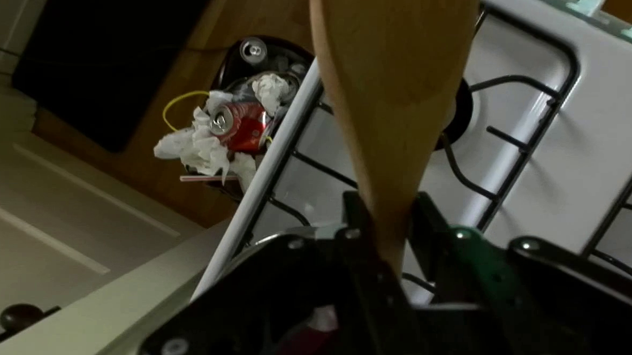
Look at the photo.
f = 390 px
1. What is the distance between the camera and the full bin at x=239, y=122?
Around 678 millimetres
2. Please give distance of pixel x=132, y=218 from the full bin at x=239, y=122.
Around 750 millimetres
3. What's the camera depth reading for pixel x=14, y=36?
Around 1342 millimetres
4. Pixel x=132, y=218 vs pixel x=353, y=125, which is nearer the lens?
Pixel x=353, y=125
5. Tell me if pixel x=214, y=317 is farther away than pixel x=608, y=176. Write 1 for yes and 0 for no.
0
